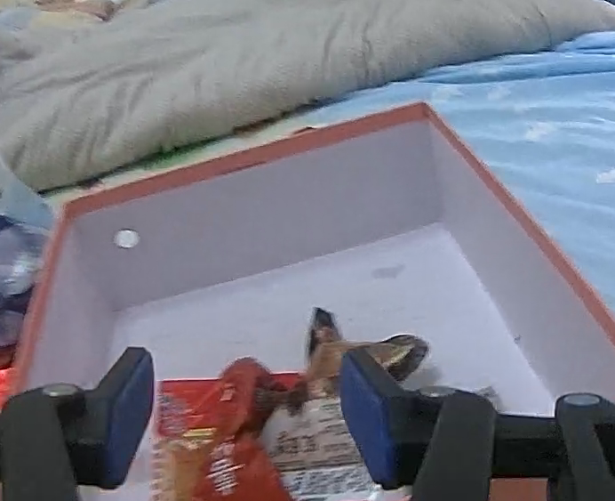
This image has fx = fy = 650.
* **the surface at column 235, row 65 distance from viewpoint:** 799 mm
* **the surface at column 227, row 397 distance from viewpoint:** 428 mm
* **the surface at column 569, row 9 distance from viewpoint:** 793 mm
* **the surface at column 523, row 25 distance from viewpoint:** 781 mm
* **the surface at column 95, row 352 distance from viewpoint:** 483 mm
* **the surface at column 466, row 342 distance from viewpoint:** 450 mm
